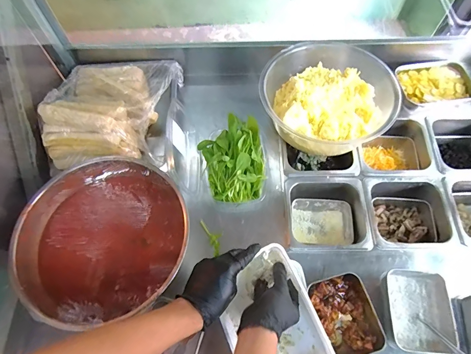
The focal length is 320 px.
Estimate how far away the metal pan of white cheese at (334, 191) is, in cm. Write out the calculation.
Opposite edges: (289, 213), (367, 213)
Actual size ≈ 17.8 cm
Size in pixels = 367 − 289 = 78 px
Distance = focal length × actual size ÷ size in pixels = 320 × 17.8 ÷ 78 = 73.0 cm
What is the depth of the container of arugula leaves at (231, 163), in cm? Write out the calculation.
Opposite edges: (231, 113), (231, 202)
Actual size ≈ 19.8 cm
Size in pixels = 202 − 113 = 89 px
Distance = focal length × actual size ÷ size in pixels = 320 × 19.8 ÷ 89 = 71.2 cm
